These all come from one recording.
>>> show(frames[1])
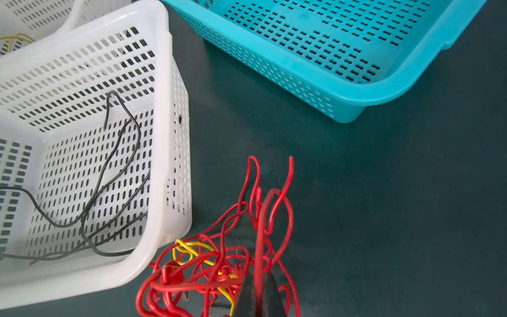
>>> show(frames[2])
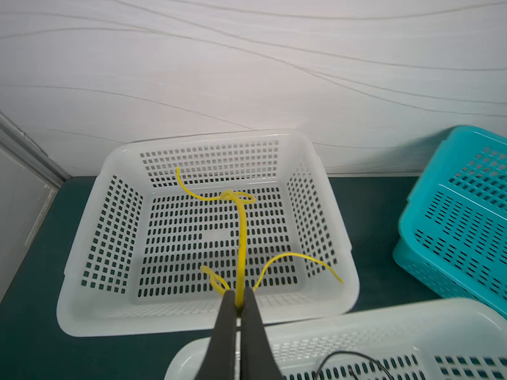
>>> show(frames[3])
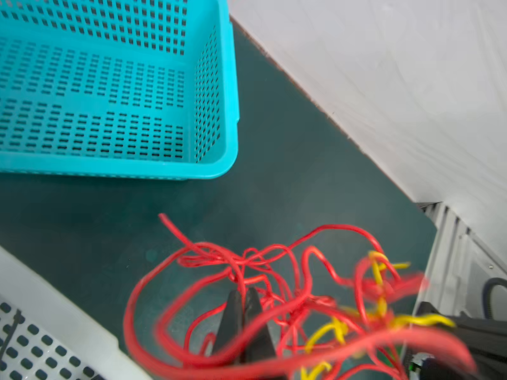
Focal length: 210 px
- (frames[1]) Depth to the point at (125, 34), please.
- approximately 265 mm
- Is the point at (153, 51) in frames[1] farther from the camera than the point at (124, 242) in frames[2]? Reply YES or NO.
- NO
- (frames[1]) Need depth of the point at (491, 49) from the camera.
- approximately 230 mm
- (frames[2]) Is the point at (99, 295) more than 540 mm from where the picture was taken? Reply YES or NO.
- NO
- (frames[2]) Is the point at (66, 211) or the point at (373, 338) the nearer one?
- the point at (373, 338)
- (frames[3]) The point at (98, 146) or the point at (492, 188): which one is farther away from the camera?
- the point at (492, 188)
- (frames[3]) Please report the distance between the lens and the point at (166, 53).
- approximately 326 mm
